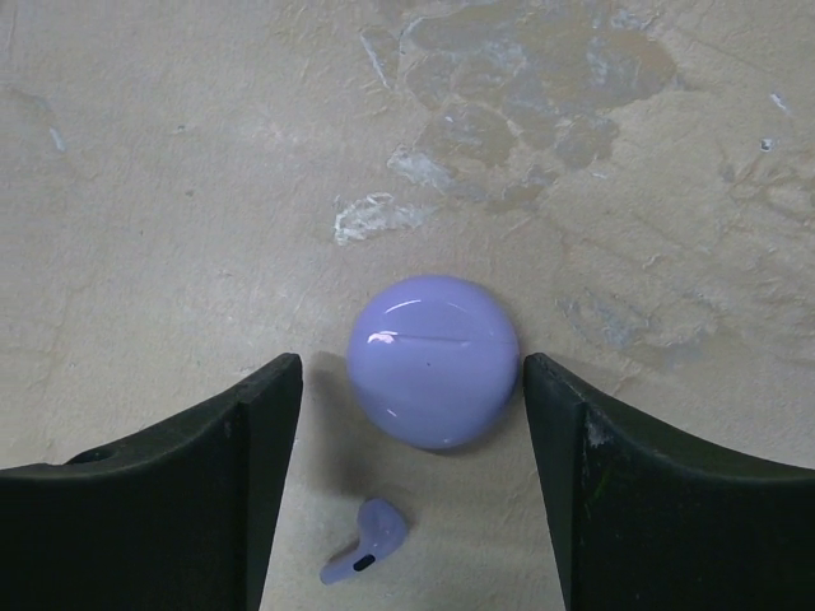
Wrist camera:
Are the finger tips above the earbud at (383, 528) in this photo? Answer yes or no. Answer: yes
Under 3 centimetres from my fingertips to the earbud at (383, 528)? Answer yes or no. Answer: no
